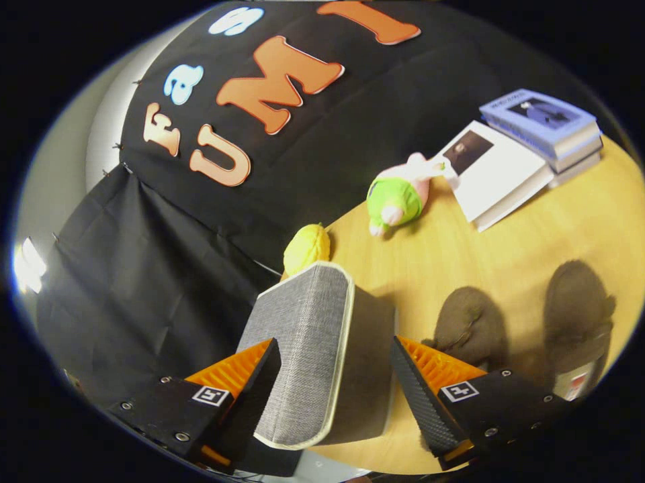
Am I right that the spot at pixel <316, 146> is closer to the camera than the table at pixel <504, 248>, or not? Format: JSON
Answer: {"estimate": false}
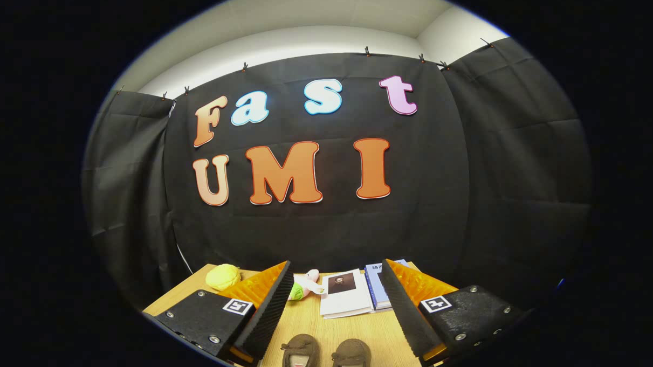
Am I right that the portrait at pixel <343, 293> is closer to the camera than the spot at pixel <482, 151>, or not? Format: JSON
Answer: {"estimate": true}
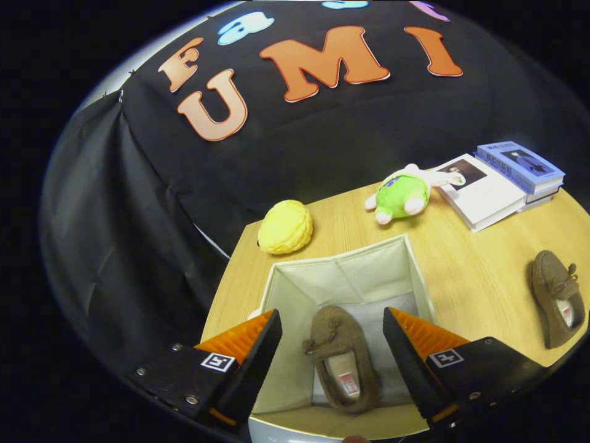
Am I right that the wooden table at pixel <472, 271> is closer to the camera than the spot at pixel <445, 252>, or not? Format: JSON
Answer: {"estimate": true}
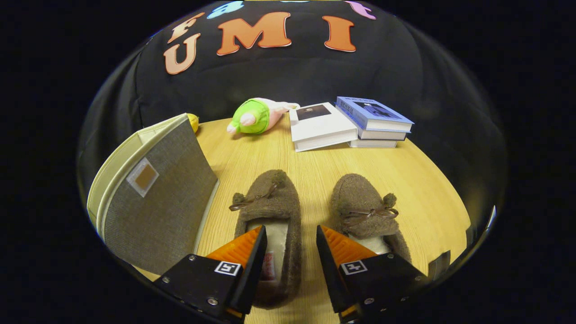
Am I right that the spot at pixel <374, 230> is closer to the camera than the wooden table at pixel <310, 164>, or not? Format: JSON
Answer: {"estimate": true}
